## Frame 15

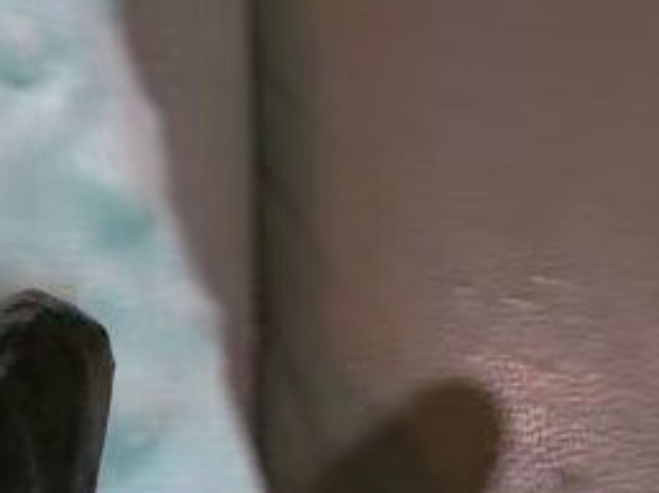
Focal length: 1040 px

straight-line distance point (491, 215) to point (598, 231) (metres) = 0.02
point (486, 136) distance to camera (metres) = 0.20
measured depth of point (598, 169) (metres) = 0.20
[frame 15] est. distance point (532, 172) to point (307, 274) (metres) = 0.05
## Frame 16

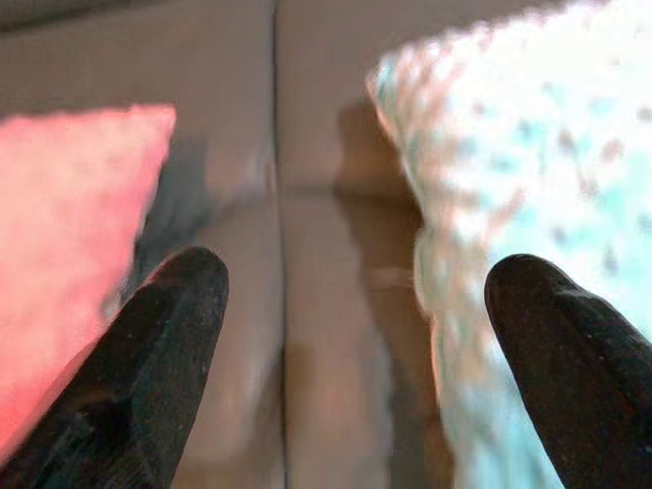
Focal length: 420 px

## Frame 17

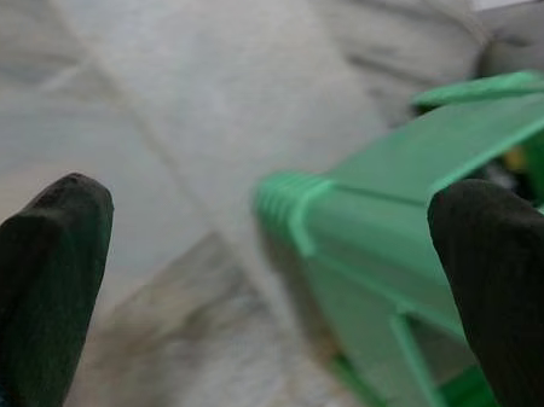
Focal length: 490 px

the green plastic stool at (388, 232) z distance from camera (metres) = 0.40
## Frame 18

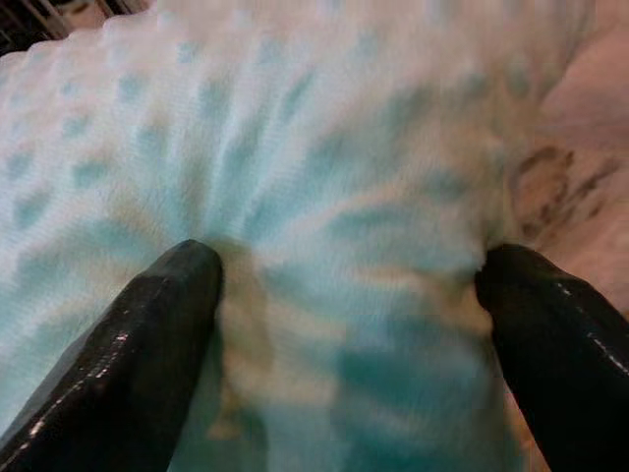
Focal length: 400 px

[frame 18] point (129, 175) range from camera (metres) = 0.10
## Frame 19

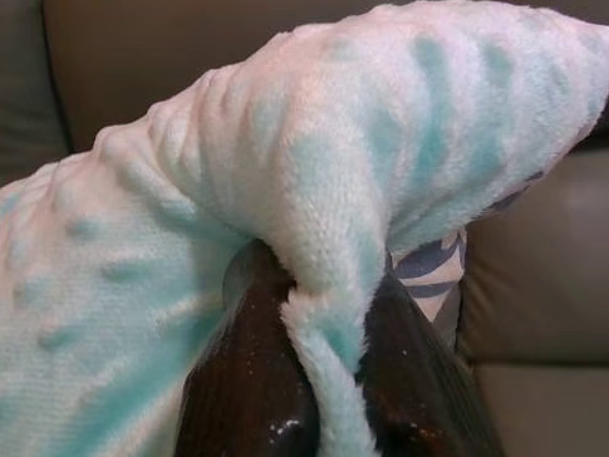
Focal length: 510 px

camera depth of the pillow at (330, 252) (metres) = 0.07
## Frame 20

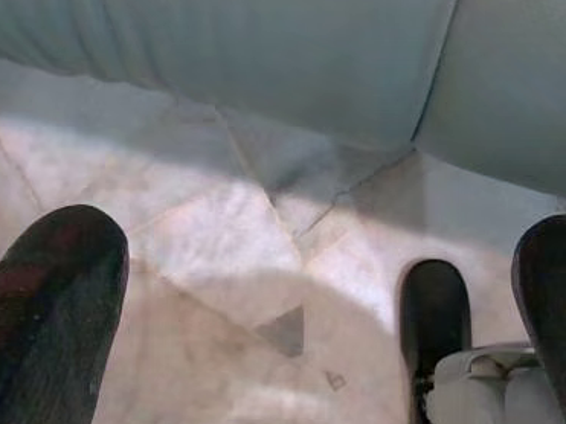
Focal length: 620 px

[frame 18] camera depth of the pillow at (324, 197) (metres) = 0.09
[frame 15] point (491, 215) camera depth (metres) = 0.20
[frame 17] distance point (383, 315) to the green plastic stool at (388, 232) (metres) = 0.09
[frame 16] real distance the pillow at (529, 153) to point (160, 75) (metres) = 0.32
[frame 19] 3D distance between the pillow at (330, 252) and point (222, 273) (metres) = 0.04
